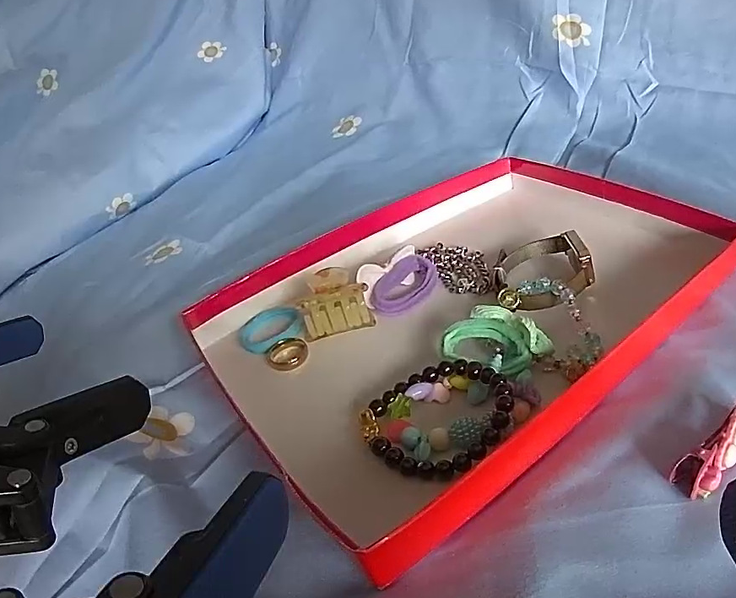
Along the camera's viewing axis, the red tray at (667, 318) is 217 mm out.
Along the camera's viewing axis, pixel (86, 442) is 140 mm out.
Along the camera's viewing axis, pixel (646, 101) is 467 mm out.
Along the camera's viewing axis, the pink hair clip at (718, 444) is 152 mm out.
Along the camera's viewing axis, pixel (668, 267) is 274 mm out.
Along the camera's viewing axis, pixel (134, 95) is 755 mm out.
